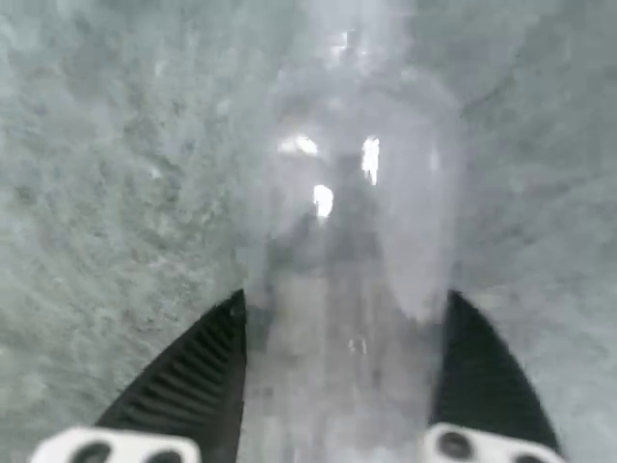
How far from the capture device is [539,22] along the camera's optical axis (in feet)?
0.323

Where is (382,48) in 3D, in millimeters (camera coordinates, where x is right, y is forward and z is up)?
(15, 100, 42)

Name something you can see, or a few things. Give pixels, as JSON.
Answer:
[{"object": "clear bottle", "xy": [357, 192]}]

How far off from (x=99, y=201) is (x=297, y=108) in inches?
2.20

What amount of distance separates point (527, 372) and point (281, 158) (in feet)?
0.329

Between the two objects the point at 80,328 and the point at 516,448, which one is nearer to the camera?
the point at 516,448

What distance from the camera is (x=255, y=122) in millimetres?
105

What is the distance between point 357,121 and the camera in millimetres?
100

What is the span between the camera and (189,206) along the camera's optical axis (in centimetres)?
11.3

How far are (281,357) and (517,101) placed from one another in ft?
0.298

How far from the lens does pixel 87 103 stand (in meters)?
0.103

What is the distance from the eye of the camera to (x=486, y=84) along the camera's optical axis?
0.103 m

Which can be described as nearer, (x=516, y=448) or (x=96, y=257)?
(x=516, y=448)

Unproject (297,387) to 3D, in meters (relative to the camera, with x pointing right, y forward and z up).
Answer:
(-0.006, 0.127, -0.045)

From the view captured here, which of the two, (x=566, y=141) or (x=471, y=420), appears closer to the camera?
(x=471, y=420)

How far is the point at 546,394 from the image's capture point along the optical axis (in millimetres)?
139

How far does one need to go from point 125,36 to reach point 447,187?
83 millimetres

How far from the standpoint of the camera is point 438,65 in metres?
0.101
